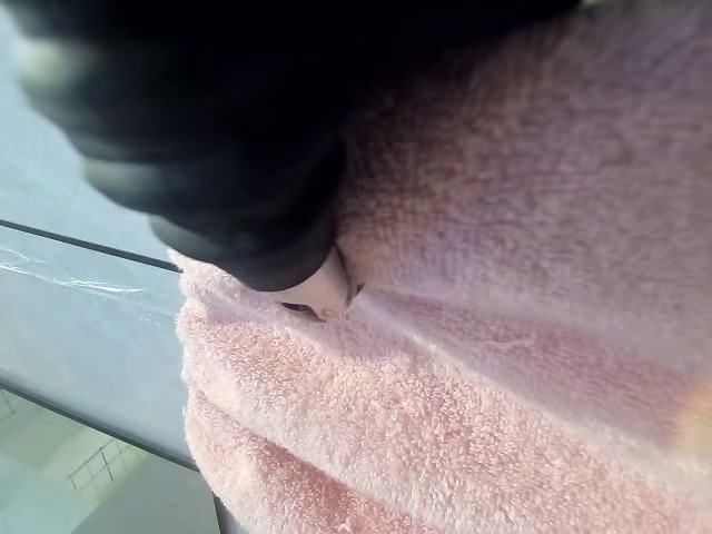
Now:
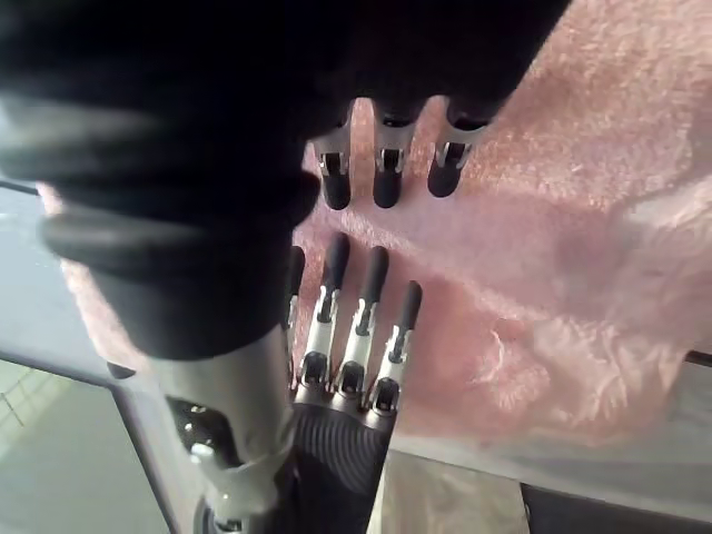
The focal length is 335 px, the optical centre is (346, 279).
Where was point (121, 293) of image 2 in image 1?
on the gripper
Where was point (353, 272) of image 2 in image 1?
hidden
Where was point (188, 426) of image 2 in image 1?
on the gripper
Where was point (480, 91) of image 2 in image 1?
on the gripper
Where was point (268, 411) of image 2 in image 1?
on the gripper
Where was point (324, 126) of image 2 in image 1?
on the gripper
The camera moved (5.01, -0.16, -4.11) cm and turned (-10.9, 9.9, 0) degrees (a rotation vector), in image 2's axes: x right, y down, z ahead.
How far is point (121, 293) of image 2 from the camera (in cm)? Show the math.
Same point in image 1: it moves with the camera, so can't triangulate
Depth ≈ 5.1 cm
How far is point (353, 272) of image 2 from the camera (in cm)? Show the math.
Same point in image 1: hidden, so can't triangulate
Depth ≈ 21.5 cm
